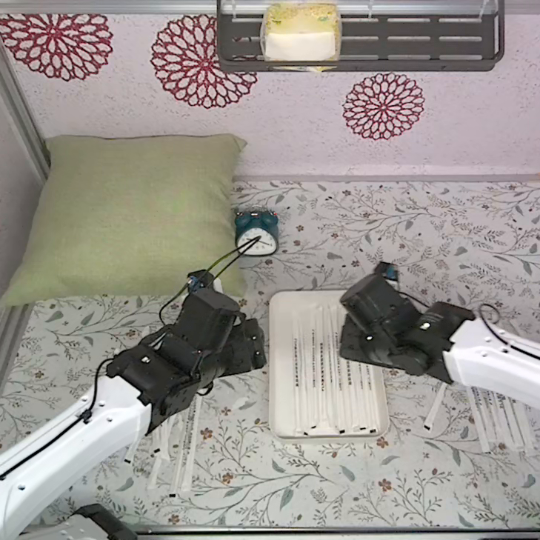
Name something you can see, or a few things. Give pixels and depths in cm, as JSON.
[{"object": "yellow sponge pack", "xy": [297, 34], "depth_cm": 92.1}]
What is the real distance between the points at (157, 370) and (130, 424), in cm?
6.3
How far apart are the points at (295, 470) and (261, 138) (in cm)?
67.8
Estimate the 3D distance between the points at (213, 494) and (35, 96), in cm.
82.5
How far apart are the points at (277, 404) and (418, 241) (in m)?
0.447
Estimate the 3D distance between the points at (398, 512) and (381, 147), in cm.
73.9
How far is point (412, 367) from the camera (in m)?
0.623
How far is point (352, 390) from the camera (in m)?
0.918
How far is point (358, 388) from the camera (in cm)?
91.9
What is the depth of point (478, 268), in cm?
108.6
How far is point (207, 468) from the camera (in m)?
0.847
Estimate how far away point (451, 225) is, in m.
1.157
